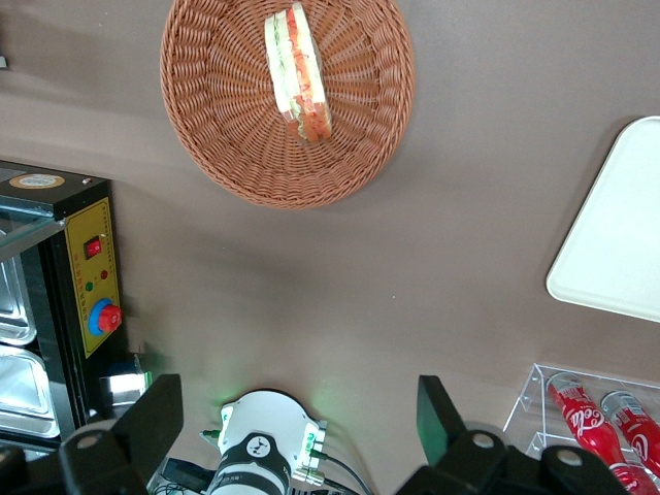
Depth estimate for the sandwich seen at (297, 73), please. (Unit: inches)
about 15.9 inches
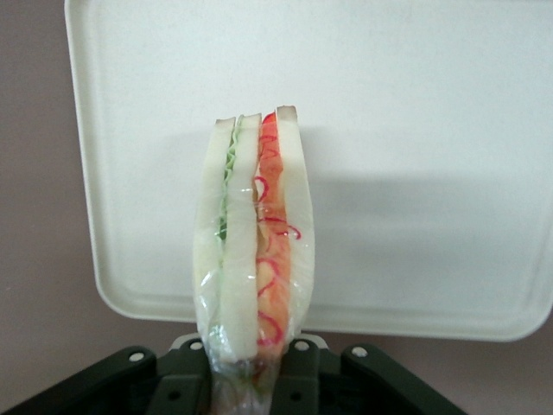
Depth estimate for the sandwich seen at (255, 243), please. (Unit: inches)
about 4.8 inches
